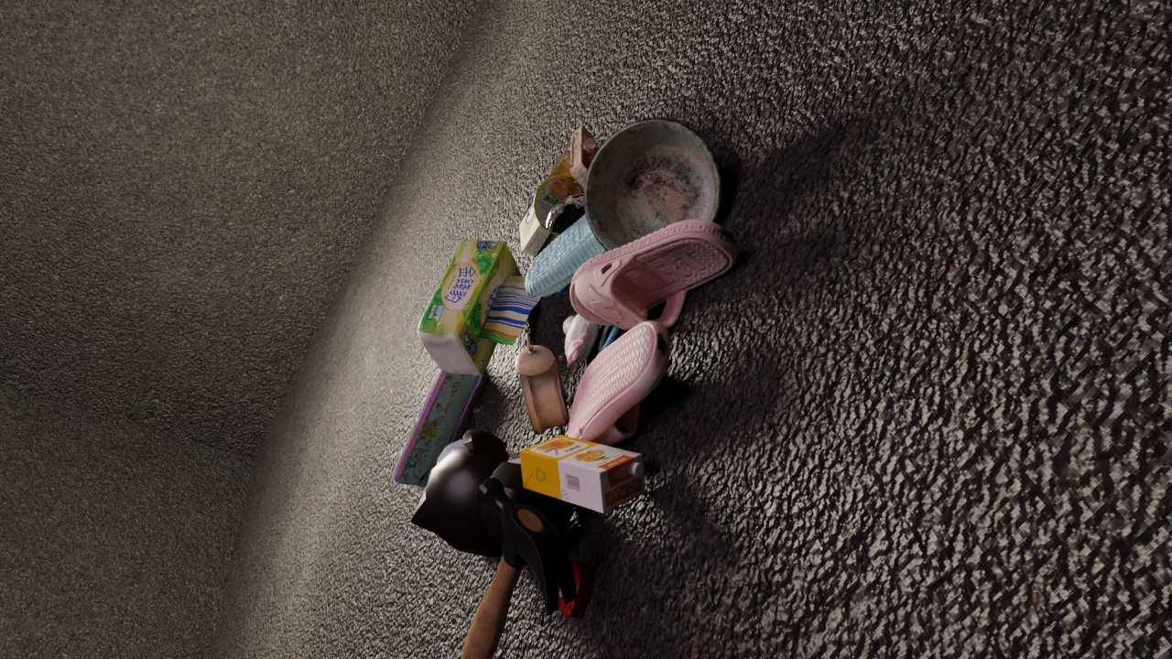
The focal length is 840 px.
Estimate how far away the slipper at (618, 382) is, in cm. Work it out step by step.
Edge pixels: (650, 320), (591, 441)
Physical span across the line of sight ≈ 14.0 cm
Apparent span = √((650 - 591)² + (441 - 320)²) = 135 px
Depth = focal length × physical span / apparent span = 840 × 14.0 / 135 = 87.1 cm
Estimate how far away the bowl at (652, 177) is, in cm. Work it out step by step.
Edge pixels: (585, 185), (720, 185)
Physical span across the line of sight ≈ 14.6 cm
Apparent span = 720 - 585 = 135 px
Depth = focal length × physical span / apparent span = 840 × 14.6 / 135 = 90.8 cm
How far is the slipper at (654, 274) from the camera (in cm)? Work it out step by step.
Edge pixels: (577, 314), (737, 247)
Physical span across the line of sight ≈ 18.0 cm
Apparent span = √((737 - 577)² + (314 - 247)²) = 173 px
Depth = focal length × physical span / apparent span = 840 × 18.0 / 173 = 87.4 cm
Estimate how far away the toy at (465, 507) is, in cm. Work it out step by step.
Edge pixels: (438, 456), (567, 534)
Physical span across the line of sight ≈ 16.8 cm
Apparent span = √((567 - 438)² + (534 - 456)²) = 151 px
Depth = focal length × physical span / apparent span = 840 × 16.8 / 151 = 93.5 cm
